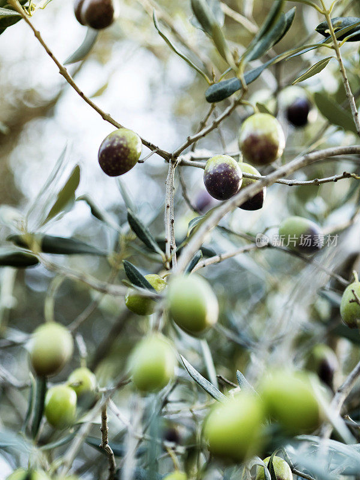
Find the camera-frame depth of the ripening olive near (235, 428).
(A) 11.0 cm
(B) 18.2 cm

(B) 18.2 cm

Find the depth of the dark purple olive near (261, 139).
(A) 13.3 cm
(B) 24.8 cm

(B) 24.8 cm

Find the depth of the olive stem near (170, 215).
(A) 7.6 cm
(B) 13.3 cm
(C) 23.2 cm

(C) 23.2 cm

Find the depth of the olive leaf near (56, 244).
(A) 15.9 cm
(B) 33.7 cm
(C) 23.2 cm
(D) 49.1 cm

(B) 33.7 cm

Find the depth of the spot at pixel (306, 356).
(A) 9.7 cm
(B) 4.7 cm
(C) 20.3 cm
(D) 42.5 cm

(D) 42.5 cm

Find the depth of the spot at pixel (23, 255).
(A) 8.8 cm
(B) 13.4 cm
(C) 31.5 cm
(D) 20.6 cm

(C) 31.5 cm

